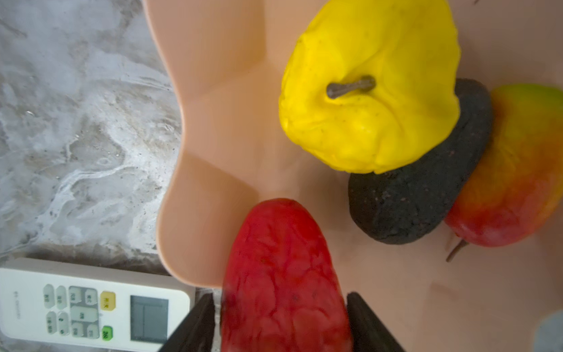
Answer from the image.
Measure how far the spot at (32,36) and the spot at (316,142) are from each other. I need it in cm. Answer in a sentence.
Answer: I'd say 18.0 cm.
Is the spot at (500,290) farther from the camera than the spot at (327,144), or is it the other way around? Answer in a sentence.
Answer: That's the spot at (500,290).
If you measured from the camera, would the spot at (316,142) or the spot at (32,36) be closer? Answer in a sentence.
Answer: The spot at (316,142) is closest.
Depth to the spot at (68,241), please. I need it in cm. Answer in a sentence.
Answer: It's roughly 16.4 cm from the lens.
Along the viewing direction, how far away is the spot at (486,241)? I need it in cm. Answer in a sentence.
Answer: Its depth is about 11.9 cm.
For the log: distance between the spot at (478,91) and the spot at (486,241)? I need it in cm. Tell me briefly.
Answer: Straight line: 7.1 cm.
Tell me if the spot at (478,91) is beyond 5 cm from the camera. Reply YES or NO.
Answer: YES
